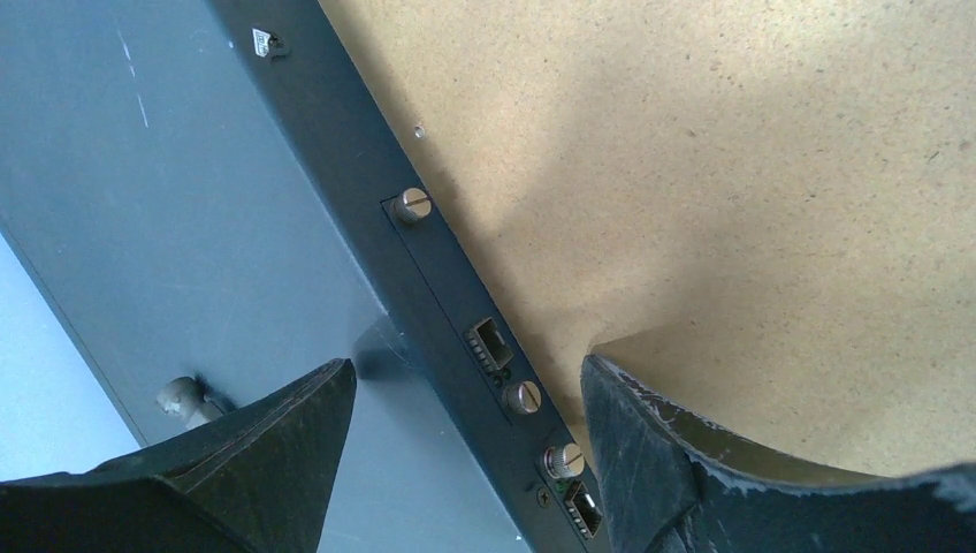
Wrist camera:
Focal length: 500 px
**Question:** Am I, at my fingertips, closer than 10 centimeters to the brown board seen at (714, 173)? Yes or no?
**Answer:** Yes

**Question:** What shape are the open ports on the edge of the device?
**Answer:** The ports are roughly rectangular.

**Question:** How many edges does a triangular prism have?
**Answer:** A triangular prism has nine edges.

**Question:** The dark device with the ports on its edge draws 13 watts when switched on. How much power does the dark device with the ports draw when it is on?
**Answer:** It draws 13 watts.

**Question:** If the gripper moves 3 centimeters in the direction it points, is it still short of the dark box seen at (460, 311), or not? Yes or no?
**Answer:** No

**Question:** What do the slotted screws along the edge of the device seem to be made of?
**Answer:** They seem to be made of metal.

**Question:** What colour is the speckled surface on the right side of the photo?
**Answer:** It is a light tan brown.

